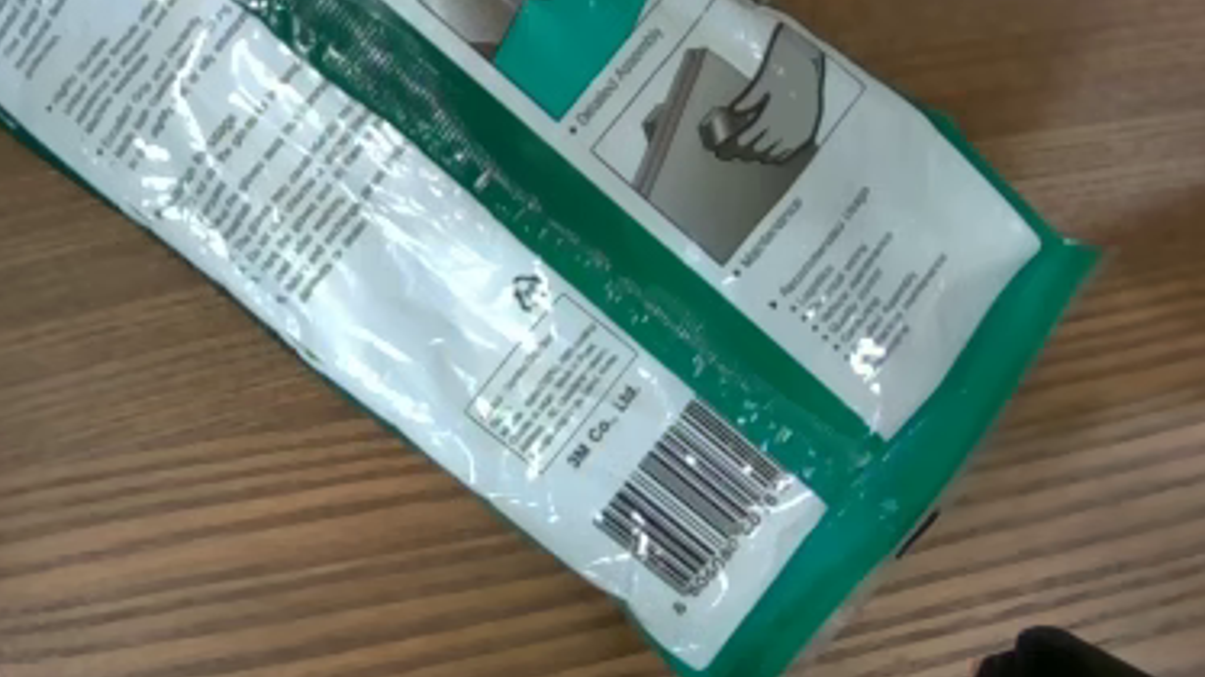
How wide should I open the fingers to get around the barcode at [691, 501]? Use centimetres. about 3.5 centimetres
